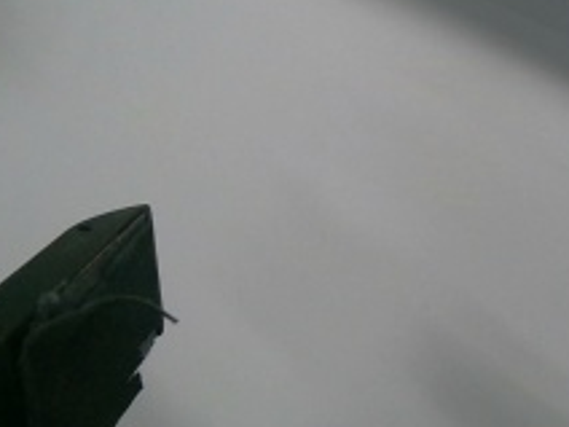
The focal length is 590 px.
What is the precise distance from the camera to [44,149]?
0.233 m

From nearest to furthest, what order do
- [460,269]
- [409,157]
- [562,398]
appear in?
[562,398], [460,269], [409,157]

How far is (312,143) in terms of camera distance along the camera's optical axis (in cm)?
20.4

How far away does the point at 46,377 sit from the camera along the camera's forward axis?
69mm

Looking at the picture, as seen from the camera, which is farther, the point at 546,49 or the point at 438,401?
the point at 546,49

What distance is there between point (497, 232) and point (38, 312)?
5.44 inches

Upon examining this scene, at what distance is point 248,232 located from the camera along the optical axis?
7.59 inches

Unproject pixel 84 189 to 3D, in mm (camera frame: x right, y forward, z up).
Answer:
(-70, 218, 9)

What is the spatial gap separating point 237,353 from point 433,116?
0.101 metres

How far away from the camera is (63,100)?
24.4 cm

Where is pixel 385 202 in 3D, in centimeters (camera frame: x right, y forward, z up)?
(3.3, 18.6, 0.3)

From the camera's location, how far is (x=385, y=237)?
0.180m

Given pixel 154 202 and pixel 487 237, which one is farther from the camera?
pixel 154 202

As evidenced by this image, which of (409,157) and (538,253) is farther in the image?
(409,157)

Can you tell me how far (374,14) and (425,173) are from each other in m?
0.078

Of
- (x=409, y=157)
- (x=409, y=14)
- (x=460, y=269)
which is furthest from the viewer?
(x=409, y=14)

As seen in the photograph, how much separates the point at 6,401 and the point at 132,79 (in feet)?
0.631

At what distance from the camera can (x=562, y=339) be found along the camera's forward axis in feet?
0.499

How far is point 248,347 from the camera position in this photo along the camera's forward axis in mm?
174

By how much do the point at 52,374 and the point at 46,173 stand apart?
0.172 meters

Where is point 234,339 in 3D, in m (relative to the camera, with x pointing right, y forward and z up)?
(-0.014, 0.176, -0.037)

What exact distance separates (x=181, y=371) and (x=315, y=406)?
0.041 metres

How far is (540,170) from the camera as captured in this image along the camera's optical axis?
178 millimetres
